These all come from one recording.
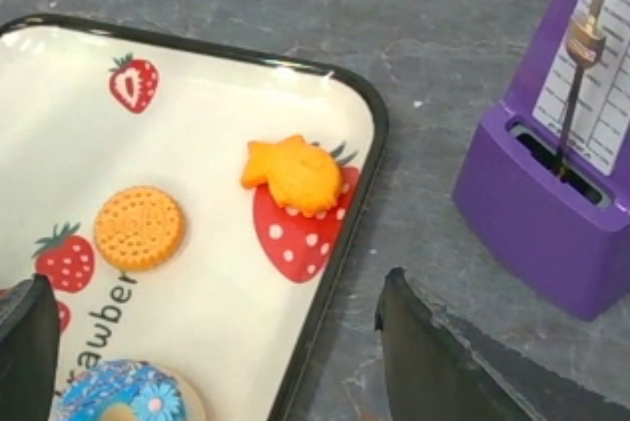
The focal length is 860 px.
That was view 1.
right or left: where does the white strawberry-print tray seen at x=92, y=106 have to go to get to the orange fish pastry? right
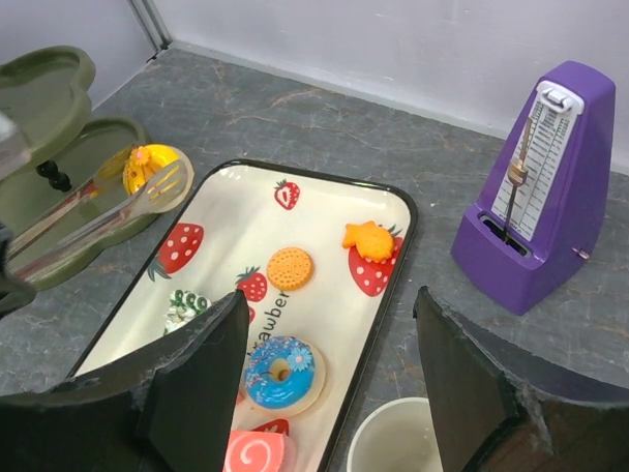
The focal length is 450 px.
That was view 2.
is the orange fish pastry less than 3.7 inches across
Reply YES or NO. YES
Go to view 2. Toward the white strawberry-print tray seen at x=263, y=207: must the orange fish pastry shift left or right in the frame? left
